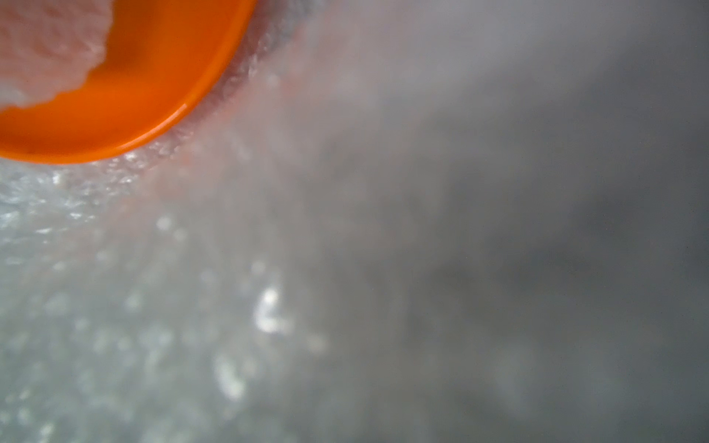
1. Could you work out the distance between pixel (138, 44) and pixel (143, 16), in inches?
approx. 0.3 in
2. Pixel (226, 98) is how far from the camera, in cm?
approx. 10.0 cm
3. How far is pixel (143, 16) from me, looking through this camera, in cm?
approx. 8.5 cm
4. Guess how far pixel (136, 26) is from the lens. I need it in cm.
approx. 8.6 cm
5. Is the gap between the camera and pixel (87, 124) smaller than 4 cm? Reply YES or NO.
NO
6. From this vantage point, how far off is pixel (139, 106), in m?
approx. 0.090 m
